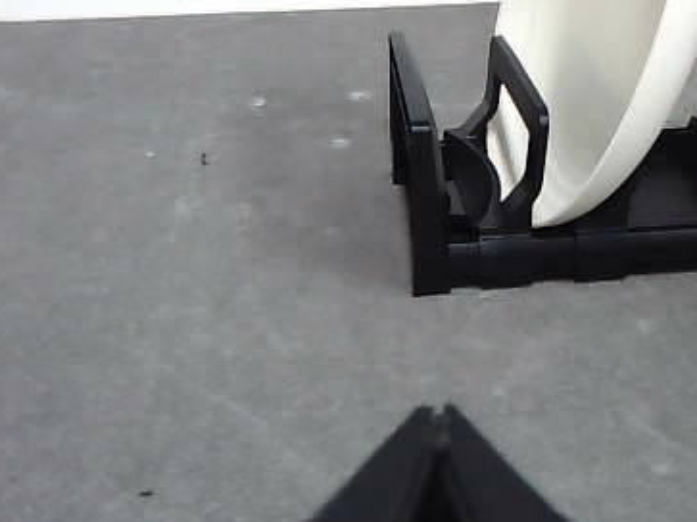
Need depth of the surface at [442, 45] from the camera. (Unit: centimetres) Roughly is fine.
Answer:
64 centimetres
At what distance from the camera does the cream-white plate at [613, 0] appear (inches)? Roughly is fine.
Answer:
15 inches
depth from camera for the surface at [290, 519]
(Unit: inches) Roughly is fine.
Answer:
11 inches
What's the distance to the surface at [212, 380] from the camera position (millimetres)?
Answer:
331 millimetres
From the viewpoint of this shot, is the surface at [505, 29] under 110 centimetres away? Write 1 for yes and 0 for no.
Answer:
1
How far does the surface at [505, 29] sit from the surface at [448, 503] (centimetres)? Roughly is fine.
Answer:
38 centimetres
